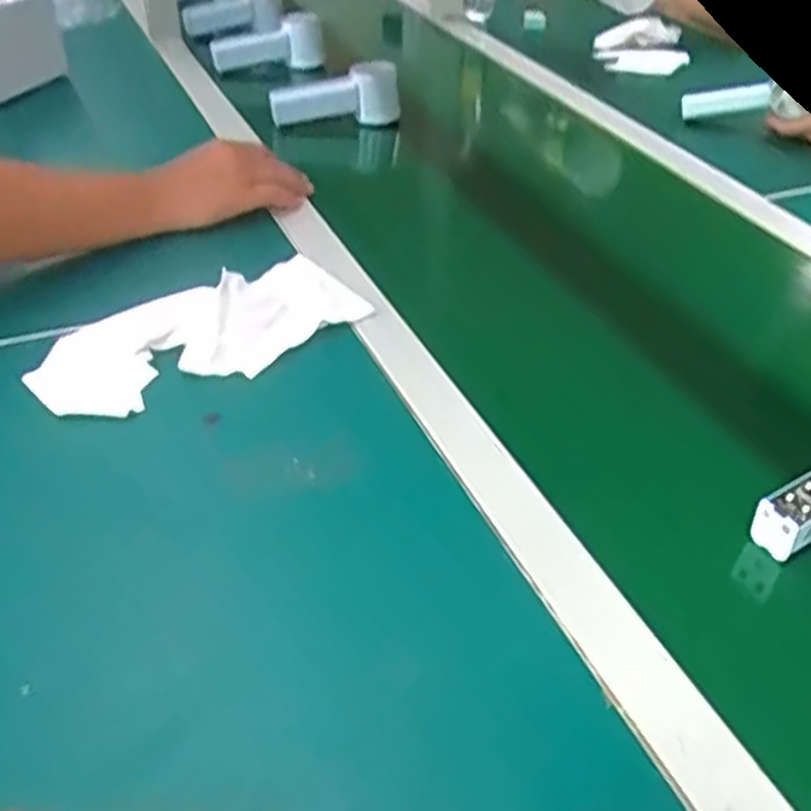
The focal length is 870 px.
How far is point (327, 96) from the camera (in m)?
1.031
